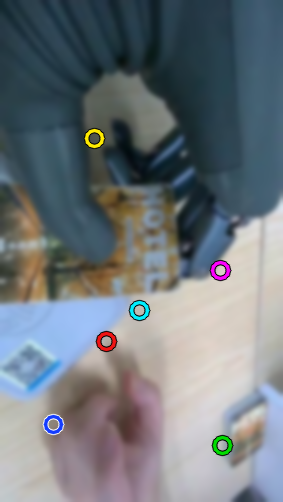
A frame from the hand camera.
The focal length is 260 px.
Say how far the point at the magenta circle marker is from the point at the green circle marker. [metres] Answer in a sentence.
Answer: The distance from the point at the magenta circle marker to the point at the green circle marker is 0.248 m.
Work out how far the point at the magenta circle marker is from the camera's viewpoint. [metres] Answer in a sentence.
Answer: Relative to the camera, the point at the magenta circle marker sits at a depth of 0.229 m.
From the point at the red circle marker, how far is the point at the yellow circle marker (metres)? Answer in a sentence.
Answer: A string stretched from the point at the red circle marker to the point at the yellow circle marker would measure 0.143 m.
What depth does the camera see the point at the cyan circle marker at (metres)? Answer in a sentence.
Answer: The camera is separated from the point at the cyan circle marker by 0.203 m.
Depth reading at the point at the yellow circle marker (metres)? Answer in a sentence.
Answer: The distance between the lens and the point at the yellow circle marker is 0.150 m.
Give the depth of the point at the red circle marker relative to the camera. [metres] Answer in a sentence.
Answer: The distance between the lens and the point at the red circle marker is 0.197 m.
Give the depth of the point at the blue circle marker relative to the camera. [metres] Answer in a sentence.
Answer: From the viewpoint of this photo, the point at the blue circle marker is 0.194 m away.
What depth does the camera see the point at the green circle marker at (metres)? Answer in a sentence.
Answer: The point at the green circle marker lies at roughly 0.321 m from the camera.
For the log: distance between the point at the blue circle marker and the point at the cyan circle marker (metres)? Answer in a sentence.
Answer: The estimated distance from the point at the cyan circle marker to the point at the blue circle marker is 0.109 m.
